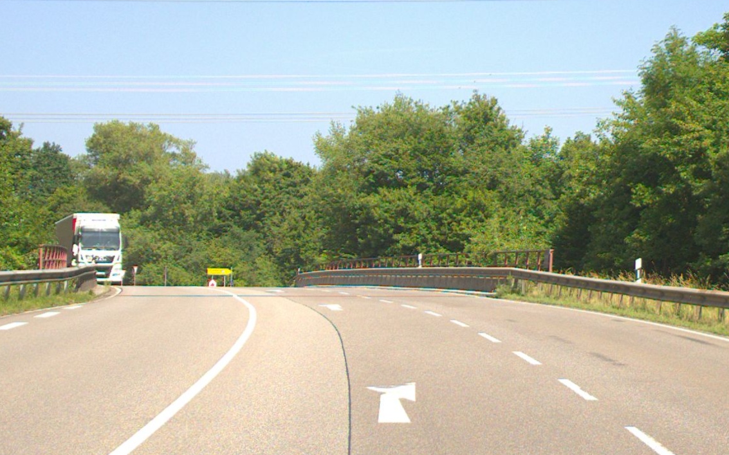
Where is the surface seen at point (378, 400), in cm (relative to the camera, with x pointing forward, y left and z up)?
(1998, -12, -156)

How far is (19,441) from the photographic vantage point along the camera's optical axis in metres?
15.7

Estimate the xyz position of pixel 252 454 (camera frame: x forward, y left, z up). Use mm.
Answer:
(15074, 762, -1535)

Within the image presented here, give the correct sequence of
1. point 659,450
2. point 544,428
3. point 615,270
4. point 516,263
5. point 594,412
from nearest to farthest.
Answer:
point 659,450
point 544,428
point 594,412
point 615,270
point 516,263

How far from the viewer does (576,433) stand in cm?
1666

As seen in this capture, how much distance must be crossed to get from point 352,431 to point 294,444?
3.81ft

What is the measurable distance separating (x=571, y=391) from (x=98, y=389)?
4.54m

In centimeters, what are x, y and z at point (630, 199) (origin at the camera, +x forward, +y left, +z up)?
(6590, -800, 83)

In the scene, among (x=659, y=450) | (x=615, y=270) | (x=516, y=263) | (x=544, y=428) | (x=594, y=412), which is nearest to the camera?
(x=659, y=450)

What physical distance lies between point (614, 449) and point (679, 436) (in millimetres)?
1248

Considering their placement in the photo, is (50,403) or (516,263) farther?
(516,263)

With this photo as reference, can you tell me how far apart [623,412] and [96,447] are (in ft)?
17.5

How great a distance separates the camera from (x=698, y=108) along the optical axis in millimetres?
59746

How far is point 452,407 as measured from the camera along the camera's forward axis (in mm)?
19130

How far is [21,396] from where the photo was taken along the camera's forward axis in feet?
65.2

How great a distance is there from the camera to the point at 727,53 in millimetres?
62278

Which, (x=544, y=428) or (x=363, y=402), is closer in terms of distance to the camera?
(x=544, y=428)

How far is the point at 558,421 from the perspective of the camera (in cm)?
1776

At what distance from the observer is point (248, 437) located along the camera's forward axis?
1617 cm

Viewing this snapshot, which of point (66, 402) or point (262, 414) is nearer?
point (262, 414)

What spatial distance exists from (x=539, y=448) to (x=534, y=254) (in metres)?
55.1

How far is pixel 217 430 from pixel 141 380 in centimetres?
567

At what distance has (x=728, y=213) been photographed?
55.4 meters
